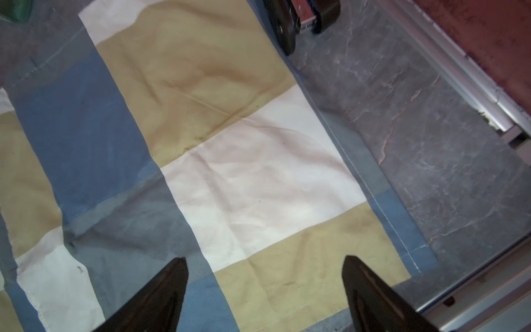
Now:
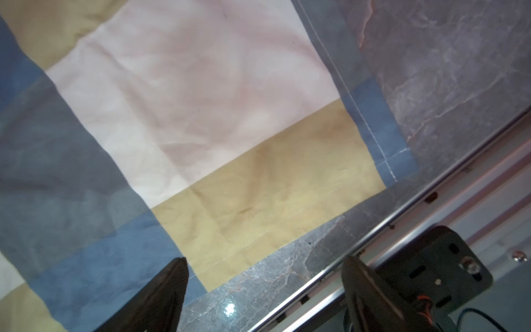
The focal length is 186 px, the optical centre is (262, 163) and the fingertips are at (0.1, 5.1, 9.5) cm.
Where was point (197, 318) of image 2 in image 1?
out of view
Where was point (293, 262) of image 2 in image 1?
out of view
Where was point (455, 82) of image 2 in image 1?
[455, 210]
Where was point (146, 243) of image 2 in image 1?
[205, 301]
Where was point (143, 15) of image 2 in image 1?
[229, 138]
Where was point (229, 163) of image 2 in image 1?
[279, 242]
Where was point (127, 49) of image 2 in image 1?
[216, 158]
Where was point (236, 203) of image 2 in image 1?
[282, 276]
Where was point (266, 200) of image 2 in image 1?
[307, 276]
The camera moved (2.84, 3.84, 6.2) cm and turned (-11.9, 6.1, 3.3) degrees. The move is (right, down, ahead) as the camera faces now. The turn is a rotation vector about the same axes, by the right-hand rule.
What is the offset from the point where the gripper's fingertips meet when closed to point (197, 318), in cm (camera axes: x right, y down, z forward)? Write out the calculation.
Same point in image 1: out of view, so can't triangulate
Estimated depth ≈ 20.1 cm
Right of the camera ≈ -7.0 cm
Down from the camera ≈ 15.6 cm
From the fingertips = (right, down, depth) − fingertips = (-7.0, 15.6, 20.1) − (0.1, 5.1, 9.5) = (-7.1, 10.5, 10.6) cm
Between the fingers? no
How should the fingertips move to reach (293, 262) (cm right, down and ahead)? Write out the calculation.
Same point in image 1: out of view, so can't triangulate
Estimated depth ≈ 18.3 cm
Right of the camera ≈ 3.1 cm
Down from the camera ≈ 9.1 cm
From the fingertips = (right, down, depth) − fingertips = (3.1, 9.1, 18.3) − (0.1, 5.1, 9.5) = (3.0, 4.0, 8.8) cm
Between the fingers? no
